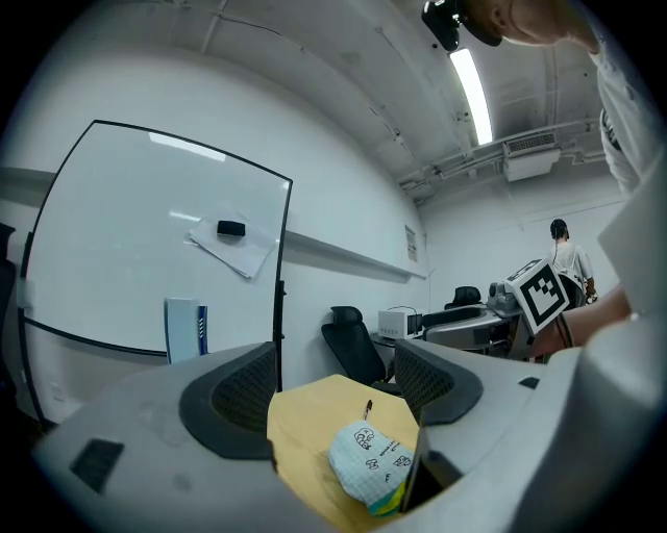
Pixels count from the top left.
> What's the distance from my viewpoint to the spot at pixel <342, 223>? (in m) A rough figure will do.
1.3 m.
> how far is it the spot at pixel <409, 232> to the spot at pixel <310, 309>
(in m) A rough figure will do.
2.1 m.
> the depth at the spot at pixel <445, 235>? (in m) A rough figure will do.
2.6 m.
> At what distance from the camera does the spot at pixel <409, 232> appear? (in m) A rough figure will do.
2.4 m.
> Please estimate how far the spot at pixel <342, 223> lies from the spot at pixel <435, 172>. (in m) A rough figure will do.
1.8 m.
> Work out how far the spot at pixel <435, 172> is from the camera's viewpoint. (in m) A rough figure will do.
1.9 m.
> Work out whether the spot at pixel <427, 288> or the spot at pixel <208, 265> is the more distant one.
The spot at pixel <427, 288>.
> How far from the spot at pixel <208, 265> is the spot at pixel <445, 235>? (in m) A rough figure will do.
3.3 m.
